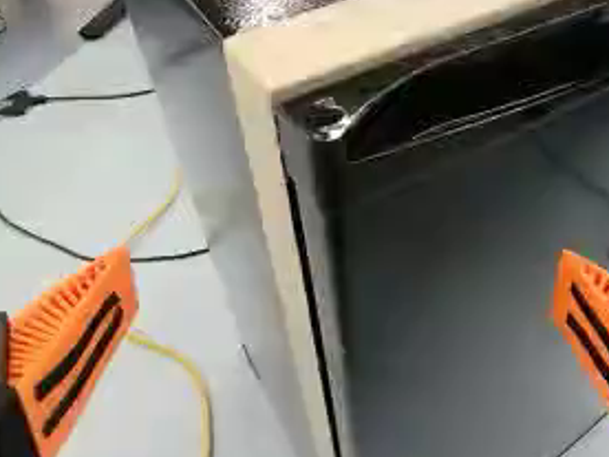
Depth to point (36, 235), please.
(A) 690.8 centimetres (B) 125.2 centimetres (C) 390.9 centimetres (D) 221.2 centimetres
(B) 125.2 centimetres
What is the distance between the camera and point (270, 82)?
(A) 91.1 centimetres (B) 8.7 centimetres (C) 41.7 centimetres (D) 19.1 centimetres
(D) 19.1 centimetres
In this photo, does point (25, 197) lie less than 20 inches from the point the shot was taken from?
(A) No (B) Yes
(A) No
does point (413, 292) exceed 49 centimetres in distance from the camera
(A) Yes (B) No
(B) No
